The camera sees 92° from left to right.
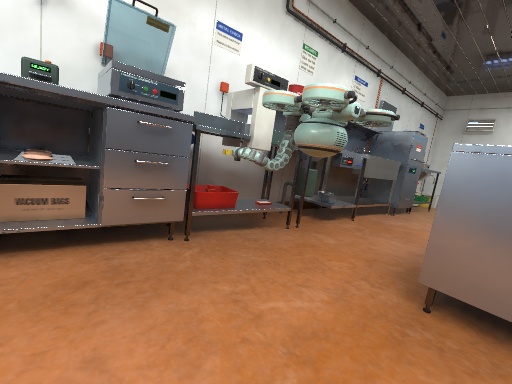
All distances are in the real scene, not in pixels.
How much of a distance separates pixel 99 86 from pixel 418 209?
6186 millimetres

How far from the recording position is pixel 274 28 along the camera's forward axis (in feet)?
8.869

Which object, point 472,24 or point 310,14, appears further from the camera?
point 472,24

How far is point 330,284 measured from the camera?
4.801 feet

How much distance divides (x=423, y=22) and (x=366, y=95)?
1163mm

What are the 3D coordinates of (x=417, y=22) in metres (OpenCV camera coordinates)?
(2.355, -2.471, 3.608)

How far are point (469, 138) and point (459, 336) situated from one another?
6.989m

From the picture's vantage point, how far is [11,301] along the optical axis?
957mm

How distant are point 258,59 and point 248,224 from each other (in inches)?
69.26

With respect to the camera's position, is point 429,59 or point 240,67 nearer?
point 240,67

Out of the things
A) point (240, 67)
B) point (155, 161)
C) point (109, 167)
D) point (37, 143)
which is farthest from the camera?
point (240, 67)

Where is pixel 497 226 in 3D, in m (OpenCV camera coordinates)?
(1.052, 0.150, 1.078)

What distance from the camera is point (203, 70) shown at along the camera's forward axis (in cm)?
230.5

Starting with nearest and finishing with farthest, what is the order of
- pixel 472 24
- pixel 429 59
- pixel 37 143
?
pixel 37 143
pixel 472 24
pixel 429 59

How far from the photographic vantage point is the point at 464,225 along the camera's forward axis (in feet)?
3.818

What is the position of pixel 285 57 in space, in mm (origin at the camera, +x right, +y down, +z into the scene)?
(344, -1566, 2881)

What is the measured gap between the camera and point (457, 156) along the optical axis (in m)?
1.187

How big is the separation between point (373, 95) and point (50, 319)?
4842 mm

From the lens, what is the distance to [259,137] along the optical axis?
1.968 m

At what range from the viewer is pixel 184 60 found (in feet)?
7.151

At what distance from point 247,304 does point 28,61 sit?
1.629m

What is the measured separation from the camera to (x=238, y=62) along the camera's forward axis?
2514mm

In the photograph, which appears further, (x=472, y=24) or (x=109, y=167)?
(x=472, y=24)
